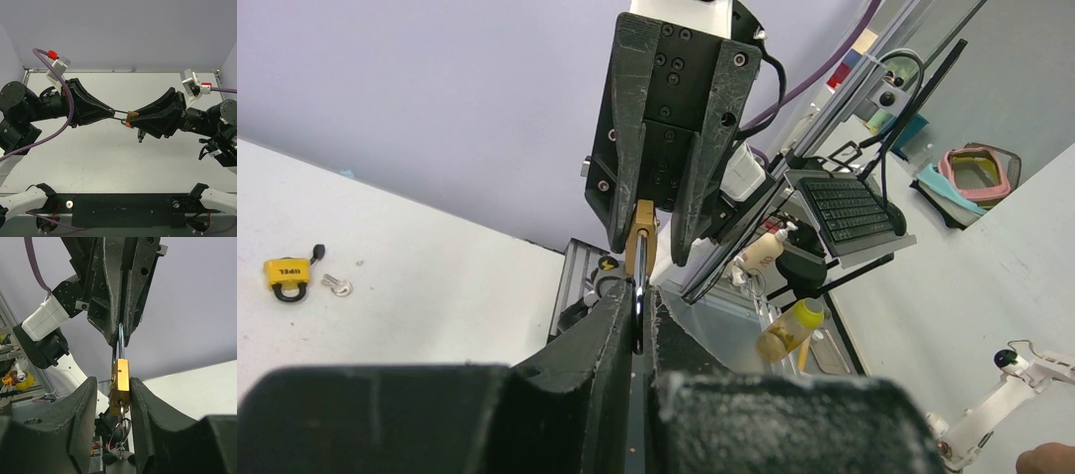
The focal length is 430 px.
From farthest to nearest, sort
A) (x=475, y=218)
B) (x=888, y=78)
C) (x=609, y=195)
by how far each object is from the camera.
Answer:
(x=475, y=218) → (x=888, y=78) → (x=609, y=195)

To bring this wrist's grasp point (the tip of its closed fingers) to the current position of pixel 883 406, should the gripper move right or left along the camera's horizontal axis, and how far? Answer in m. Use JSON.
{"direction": "right", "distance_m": 0.022}

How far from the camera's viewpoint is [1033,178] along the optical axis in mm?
2053

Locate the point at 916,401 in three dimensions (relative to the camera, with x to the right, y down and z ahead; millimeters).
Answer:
(1358, 819, 2180)

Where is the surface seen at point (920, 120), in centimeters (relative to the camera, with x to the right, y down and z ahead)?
(182.0, -82.9, 289.1)

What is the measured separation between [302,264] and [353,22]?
0.38 metres

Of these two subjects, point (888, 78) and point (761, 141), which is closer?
point (888, 78)

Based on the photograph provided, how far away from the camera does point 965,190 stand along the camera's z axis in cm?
231.3

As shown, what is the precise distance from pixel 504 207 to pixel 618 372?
0.84m

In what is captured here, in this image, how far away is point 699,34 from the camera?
217mm

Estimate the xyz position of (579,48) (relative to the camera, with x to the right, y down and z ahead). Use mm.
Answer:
(-120, -318, 699)

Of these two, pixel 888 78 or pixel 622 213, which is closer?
pixel 622 213

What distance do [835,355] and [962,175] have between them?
4.114 ft

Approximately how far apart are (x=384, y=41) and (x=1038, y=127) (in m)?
2.87

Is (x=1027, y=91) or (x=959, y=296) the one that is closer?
(x=959, y=296)

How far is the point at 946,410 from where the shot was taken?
204.6cm

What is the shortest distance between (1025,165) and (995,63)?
30.41 inches

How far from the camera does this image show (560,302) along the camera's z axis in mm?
806

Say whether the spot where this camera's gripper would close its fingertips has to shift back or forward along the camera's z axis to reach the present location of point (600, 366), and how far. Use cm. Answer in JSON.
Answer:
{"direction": "back", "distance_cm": 7.2}

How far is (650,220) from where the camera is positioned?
18.4cm

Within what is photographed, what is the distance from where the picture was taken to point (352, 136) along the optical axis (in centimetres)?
77.9

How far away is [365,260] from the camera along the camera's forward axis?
2.225 feet

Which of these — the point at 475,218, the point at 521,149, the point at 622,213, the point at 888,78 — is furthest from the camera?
the point at 475,218

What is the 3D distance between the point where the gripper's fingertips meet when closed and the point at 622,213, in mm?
46

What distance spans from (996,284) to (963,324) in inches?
9.42

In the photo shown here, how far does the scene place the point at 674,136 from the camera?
23.3 cm

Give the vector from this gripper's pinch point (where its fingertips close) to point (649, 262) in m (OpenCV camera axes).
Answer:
(0.003, -0.008, 0.031)
